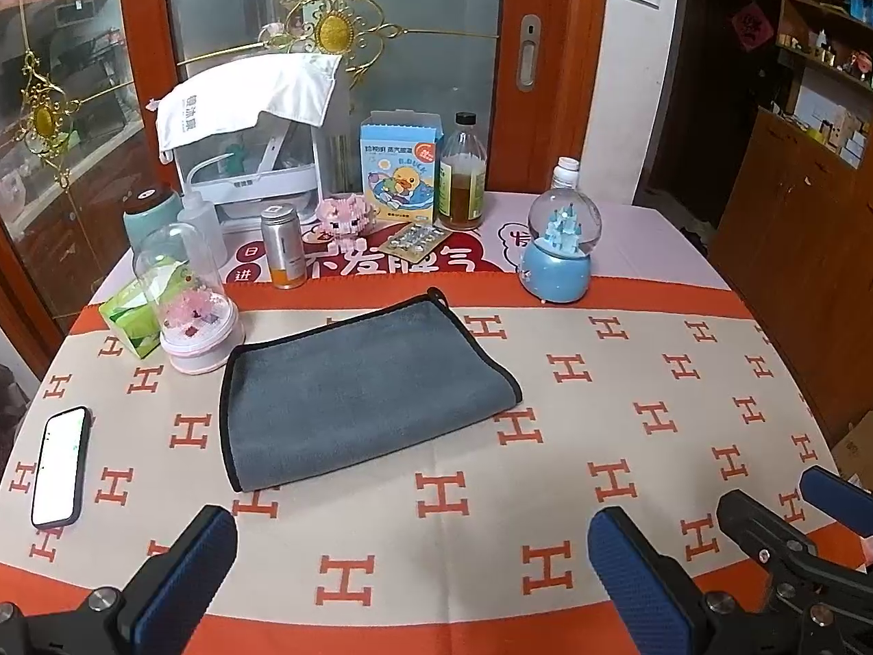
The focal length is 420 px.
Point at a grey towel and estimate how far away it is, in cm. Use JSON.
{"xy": [360, 389], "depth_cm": 43.8}
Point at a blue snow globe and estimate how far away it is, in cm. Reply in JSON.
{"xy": [558, 249], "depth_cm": 50.6}
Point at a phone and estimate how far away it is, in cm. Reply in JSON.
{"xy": [62, 465], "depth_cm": 36.8}
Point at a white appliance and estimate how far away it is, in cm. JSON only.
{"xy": [253, 132], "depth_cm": 55.2}
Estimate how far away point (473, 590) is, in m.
0.32
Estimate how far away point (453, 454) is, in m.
0.41
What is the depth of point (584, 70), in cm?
57.4
